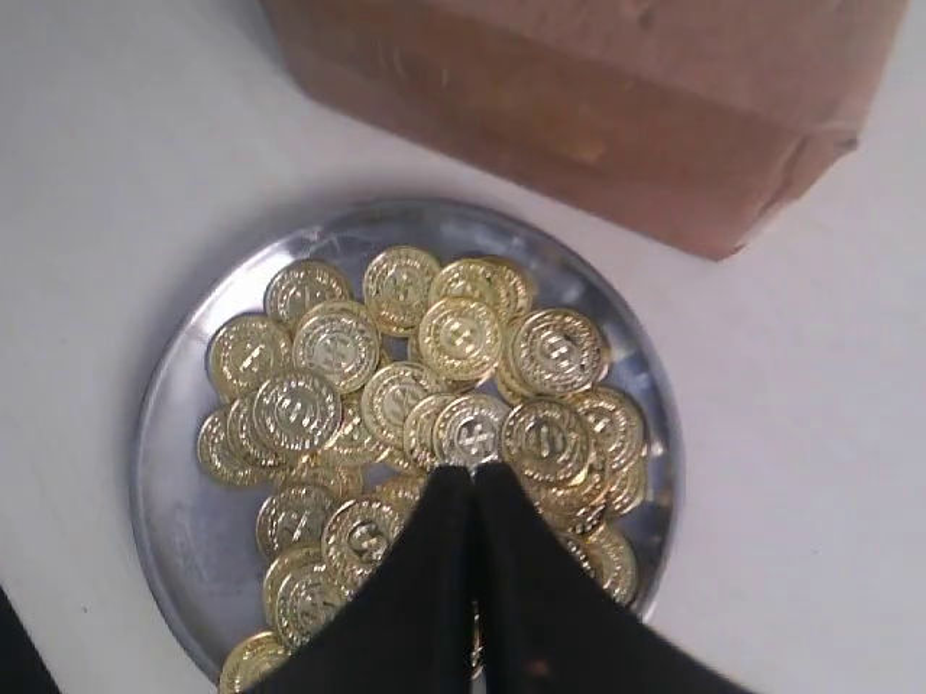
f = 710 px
1. Suppose the planner flips the frame vertically. Which side, right or left, holds the silver plate located at (204,564)?
Left
2. To keep a napkin apart from the brown box located at (676,119), which side of the photo, right or left, should it be placed on?
Left
3. For the quickest grab of the silver plate located at (204,564), should the gripper parked at the left or right edge of the picture be used?
Left
4. Want the gold coin located at (249,347) closer to the image centre? Push it from which side, left or right?
Left
5. Should a rope on the gold coin located at (249,347) be pulled rightwards to centre it in the frame?
Yes
